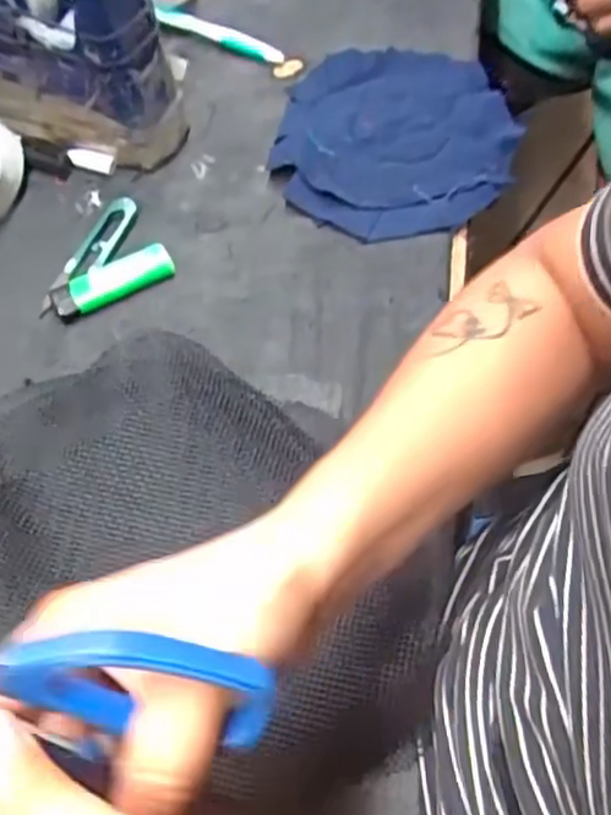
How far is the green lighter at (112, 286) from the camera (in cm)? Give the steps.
Endpoints: (53, 309), (171, 256)
True span ≈ 8.5 cm
Span in pixels = √((171 − 53)² + (309 − 256)²) = 129 px
Focal length ≈ 780 px
Distance = focal length × true span ÷ span in pixels = 780 × 8.5 ÷ 129 = 51.4 cm
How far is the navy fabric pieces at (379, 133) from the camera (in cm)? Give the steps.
Endpoints: (273, 145), (518, 145)
True span ≈ 17.5 cm
Span in pixels = 518 − 273 = 245 px
Distance = focal length × true span ÷ span in pixels = 780 × 17.5 ÷ 245 = 55.7 cm
